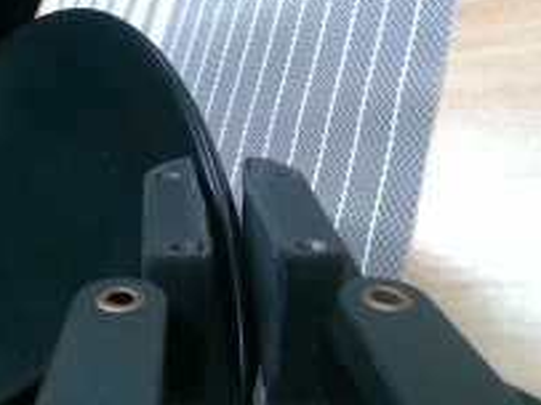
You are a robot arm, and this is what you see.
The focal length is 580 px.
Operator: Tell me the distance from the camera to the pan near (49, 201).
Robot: About 0.182 metres.
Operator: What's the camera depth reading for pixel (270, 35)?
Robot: About 0.246 metres.
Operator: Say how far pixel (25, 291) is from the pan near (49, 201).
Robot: About 0.032 metres.
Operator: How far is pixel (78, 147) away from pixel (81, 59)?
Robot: About 0.027 metres.
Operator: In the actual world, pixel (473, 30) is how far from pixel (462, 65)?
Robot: About 0.012 metres.
